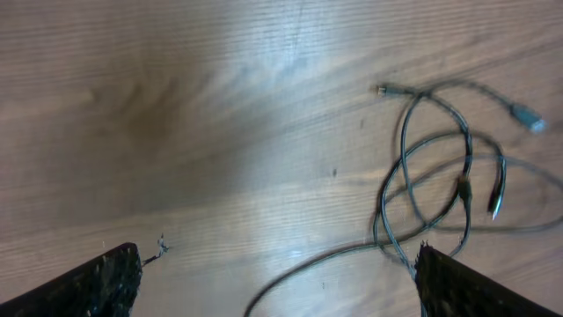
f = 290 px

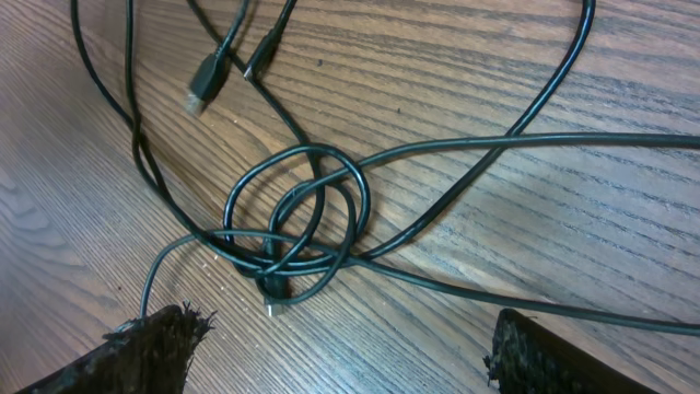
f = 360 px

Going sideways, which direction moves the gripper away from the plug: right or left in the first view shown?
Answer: left
